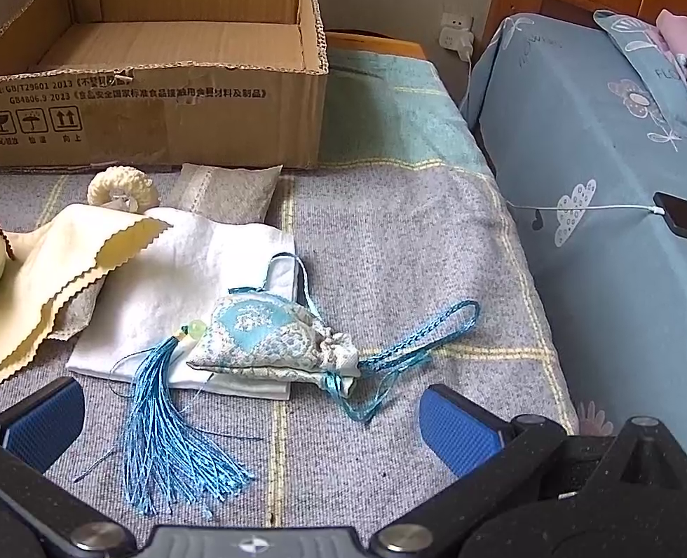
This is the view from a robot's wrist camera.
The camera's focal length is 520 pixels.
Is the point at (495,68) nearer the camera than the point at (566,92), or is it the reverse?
The point at (566,92)
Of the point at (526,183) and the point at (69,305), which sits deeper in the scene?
The point at (526,183)
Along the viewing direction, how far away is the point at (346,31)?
About 124.2 cm
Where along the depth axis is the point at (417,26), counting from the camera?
About 125.2 cm
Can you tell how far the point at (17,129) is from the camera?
About 28.0 cm
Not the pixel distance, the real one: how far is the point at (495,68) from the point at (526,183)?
About 33.5 cm
